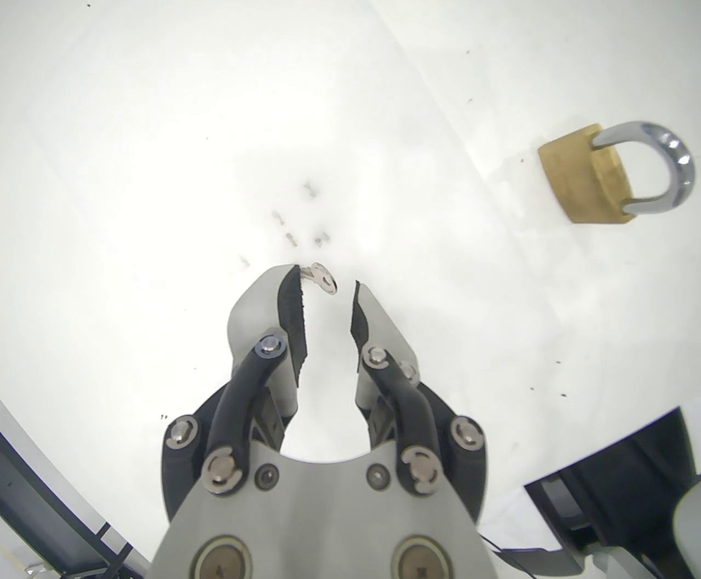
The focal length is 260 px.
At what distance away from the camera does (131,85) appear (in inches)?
5.45

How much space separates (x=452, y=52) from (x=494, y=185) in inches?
2.71

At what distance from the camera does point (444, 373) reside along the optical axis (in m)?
0.161

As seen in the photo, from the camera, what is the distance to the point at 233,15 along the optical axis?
12.7 cm

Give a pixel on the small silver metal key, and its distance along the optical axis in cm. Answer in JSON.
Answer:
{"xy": [323, 278], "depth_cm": 14.7}

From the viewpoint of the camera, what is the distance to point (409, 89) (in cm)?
12.8

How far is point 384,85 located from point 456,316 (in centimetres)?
13.0

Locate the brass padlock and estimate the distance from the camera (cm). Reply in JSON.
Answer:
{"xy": [588, 182], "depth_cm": 10.9}

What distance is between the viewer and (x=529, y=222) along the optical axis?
0.451 feet

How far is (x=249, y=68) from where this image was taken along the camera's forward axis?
0.434 ft

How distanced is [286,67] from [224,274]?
0.117 metres

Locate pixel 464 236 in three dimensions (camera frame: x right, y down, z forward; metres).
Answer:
(0.073, -0.031, 0.142)

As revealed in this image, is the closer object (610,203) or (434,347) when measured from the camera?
(610,203)

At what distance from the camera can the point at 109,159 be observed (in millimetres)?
149

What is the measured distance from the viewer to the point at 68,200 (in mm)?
157

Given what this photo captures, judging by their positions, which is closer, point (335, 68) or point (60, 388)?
point (335, 68)

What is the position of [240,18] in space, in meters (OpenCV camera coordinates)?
(-0.048, -0.144, 0.127)

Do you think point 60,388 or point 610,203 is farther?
point 60,388

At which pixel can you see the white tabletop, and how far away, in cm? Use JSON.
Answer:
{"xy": [164, 137], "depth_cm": 14.3}

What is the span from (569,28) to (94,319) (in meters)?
0.332
